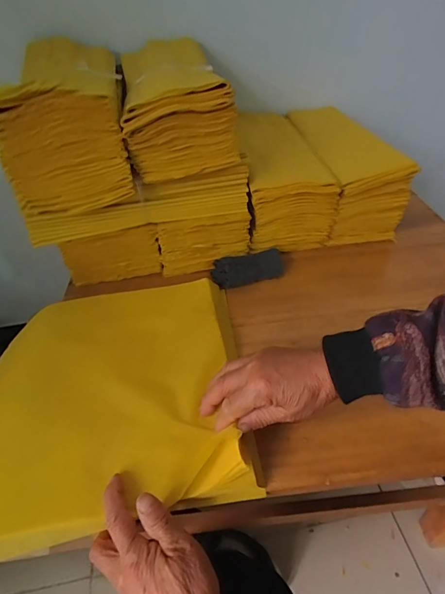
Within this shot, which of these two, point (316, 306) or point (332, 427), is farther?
point (316, 306)

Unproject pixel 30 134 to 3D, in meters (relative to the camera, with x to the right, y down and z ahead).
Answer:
(-0.215, -0.182, 0.410)

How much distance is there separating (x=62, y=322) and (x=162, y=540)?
0.976 ft

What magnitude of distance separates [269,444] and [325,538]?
1.583 feet

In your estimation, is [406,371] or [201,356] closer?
[406,371]

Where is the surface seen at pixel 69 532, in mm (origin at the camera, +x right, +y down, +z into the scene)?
(-132, 203, 315)

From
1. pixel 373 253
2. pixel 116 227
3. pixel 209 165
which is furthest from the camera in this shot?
pixel 373 253

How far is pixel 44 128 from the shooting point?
1.343ft

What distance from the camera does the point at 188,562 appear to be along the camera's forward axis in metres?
0.283

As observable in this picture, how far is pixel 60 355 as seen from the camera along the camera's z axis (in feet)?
1.465

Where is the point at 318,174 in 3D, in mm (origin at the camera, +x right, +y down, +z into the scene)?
(152, -194, 579)

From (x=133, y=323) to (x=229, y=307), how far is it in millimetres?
136

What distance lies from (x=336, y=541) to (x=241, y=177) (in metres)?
0.696

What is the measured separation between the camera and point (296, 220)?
581mm

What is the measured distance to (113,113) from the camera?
16.55 inches

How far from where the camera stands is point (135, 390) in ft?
1.353

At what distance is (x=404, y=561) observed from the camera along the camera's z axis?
0.671 m

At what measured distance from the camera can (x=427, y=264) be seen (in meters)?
0.576

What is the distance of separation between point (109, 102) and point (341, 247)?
1.351 ft

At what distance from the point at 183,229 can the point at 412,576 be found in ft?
2.397

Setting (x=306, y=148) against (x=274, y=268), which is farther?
(x=306, y=148)

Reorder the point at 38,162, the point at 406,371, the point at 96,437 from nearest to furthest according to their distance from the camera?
1. the point at 406,371
2. the point at 96,437
3. the point at 38,162

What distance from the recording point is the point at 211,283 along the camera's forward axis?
54.2cm
